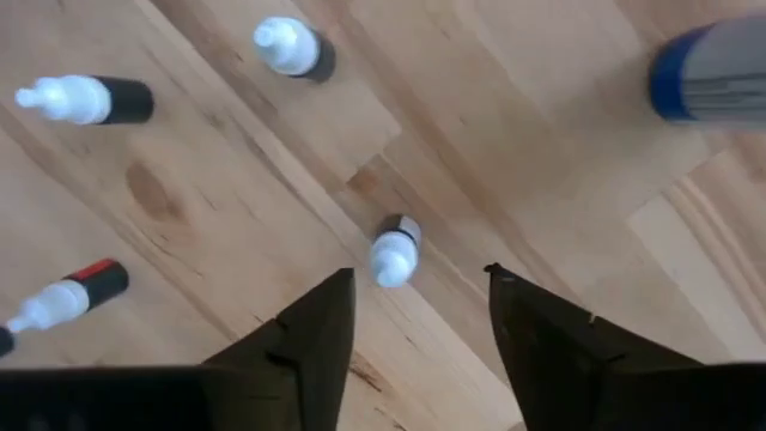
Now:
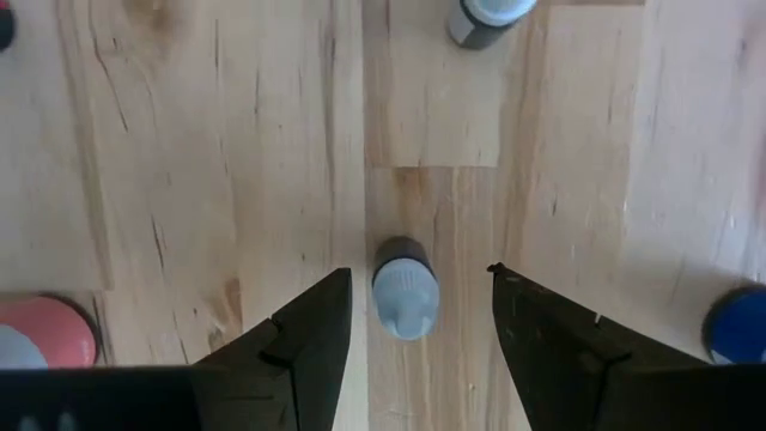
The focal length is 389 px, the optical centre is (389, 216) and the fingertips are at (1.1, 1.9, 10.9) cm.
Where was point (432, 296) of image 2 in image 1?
[405, 246]
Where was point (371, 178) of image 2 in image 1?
[339, 200]
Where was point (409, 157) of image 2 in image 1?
[349, 169]
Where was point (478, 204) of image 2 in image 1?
[410, 159]
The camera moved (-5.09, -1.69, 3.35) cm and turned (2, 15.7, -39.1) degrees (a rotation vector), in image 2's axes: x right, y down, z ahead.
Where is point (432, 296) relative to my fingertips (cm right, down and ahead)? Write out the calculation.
Same point in image 1: (405, 246)
Lens distortion: small
Corrected for the turn = (405, 246) rotated by (-2, -15.7, 39.1) degrees = (277, 227)
Disparity in x = 277 - 432 = -155 px
Pixels from centre = 277 - 389 = -112 px
Depth = (focal length * move right - pixels from centre * move ahead) / disparity = (389 * (-5.09) - (-112) * 3.35) / (-155) = (-1980.01 - (-375.2)) / (-155) = -1604.81 / (-155) = 10.4 cm
Right of the camera = (x - centre x) * depth / focal length = (432 - 389) * 10.4 / 389 = 1.1 cm
Down from the camera = (y - centre y) * depth / focal length = (296 - 216) * 10.4 / 389 = 2.1 cm
Offset = (right, down, depth) - fingertips = (1.1, 2.1, 10.4) - (1.1, 1.9, 10.9) = (0.0, 0.2, -0.5) cm
If I closed now, would that point be between the fingertips? yes
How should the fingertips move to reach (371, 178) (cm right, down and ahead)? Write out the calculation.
Same point in image 1: (339, 200)
Lens distortion: small
Corrected for the turn = (339, 200) rotated by (-2, -15.7, 39.1) degrees = (252, 145)
Disparity in x = 252 - 371 = -119 px
Pixels from centre = 252 - 389 = -137 px
Depth = (focal length * move right - pixels from centre * move ahead) / disparity = (389 * (-5.09) - (-137) * 3.35) / (-119) = (-1980.01 - (-458.95)) / (-119) = -1521.06 / (-119) = 12.8 cm
Right of the camera = (x - centre x) * depth / focal length = (371 - 389) * 12.8 / 389 = -0.6 cm
Down from the camera = (y - centre y) * depth / focal length = (178 - 216) * 12.8 / 389 = -1.3 cm
Offset = (right, down, depth) - fingertips = (-0.6, -1.3, 12.8) - (1.1, 1.9, 10.9) = (-1.7, -3.2, 1.9) cm
If I closed now, would that point be between the fingertips? no
